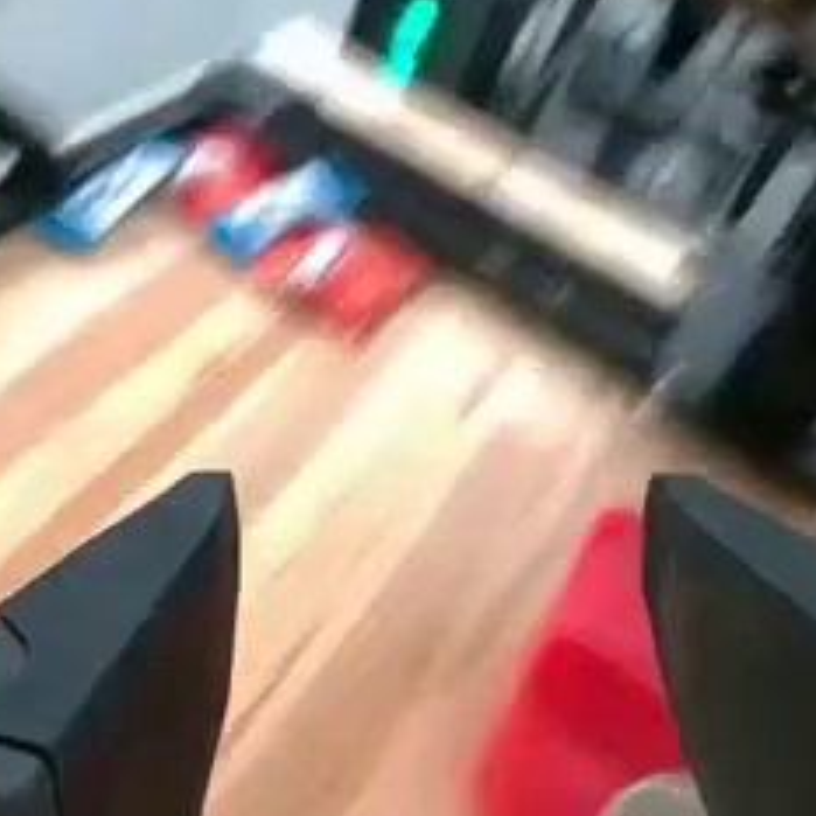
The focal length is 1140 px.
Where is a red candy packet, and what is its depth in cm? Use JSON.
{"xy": [348, 267], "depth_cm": 61.5}
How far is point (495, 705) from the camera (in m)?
0.433
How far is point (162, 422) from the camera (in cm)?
49.1
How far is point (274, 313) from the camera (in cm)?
57.6
